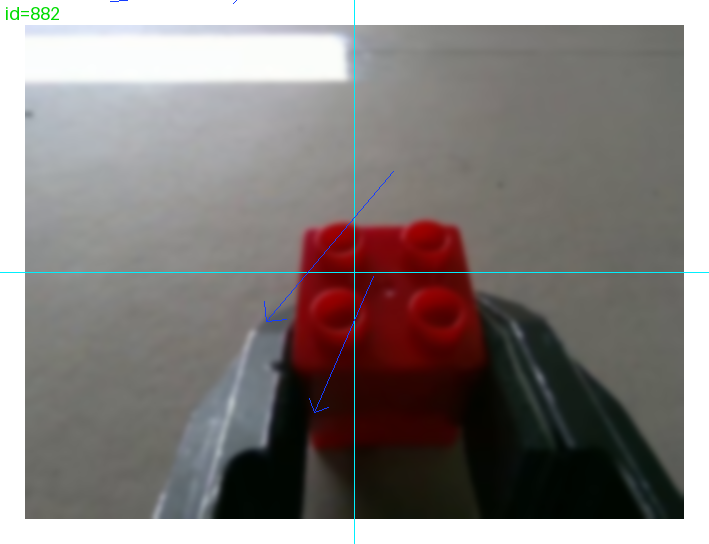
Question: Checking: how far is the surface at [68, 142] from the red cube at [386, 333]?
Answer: 15.7 centimetres.

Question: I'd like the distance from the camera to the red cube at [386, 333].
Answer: 7.2 centimetres.

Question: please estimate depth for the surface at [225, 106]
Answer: 17.8 centimetres.

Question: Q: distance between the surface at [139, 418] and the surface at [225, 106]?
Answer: 12.9 centimetres.

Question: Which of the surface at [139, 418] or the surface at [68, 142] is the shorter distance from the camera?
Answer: The surface at [139, 418].

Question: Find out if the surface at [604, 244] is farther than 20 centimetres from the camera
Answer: No.

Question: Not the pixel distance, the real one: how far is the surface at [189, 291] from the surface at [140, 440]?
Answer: 3.9 centimetres.

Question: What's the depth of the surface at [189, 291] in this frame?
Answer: 11.6 centimetres.

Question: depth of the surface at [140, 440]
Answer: 9.1 centimetres.

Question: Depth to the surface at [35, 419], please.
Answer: 9.4 centimetres.

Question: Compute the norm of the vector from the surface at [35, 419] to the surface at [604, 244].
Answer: 14.9 centimetres.

